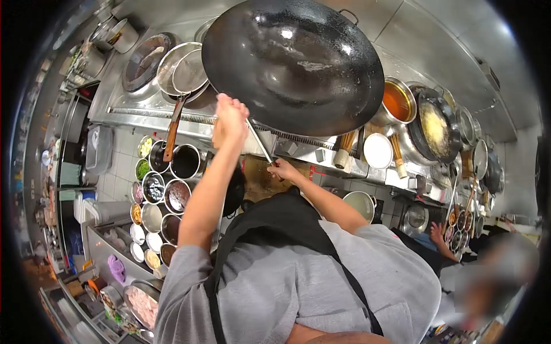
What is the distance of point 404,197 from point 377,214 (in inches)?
13.60

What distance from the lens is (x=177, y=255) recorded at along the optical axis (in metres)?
0.27

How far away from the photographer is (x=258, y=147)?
75.7 cm

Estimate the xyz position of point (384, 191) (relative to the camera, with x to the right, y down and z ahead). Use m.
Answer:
(1.101, 0.159, 1.619)

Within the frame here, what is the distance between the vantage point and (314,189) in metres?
0.55

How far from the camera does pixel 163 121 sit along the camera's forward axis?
812mm

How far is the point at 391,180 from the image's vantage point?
80.8 centimetres

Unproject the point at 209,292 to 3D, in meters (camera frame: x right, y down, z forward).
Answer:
(-0.091, 0.151, 0.179)

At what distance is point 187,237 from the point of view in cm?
32.6

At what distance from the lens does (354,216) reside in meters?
0.43

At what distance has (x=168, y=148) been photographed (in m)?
0.57

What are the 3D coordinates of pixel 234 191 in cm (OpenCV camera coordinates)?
(-38.0, 12.6, 143.7)

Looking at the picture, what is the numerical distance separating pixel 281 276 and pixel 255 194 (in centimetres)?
138.0

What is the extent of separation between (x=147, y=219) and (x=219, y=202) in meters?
0.65

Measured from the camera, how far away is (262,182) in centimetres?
170.1

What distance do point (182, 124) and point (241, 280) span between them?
862mm

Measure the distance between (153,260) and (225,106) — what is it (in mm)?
889

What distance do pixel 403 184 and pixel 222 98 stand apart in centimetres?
94.5
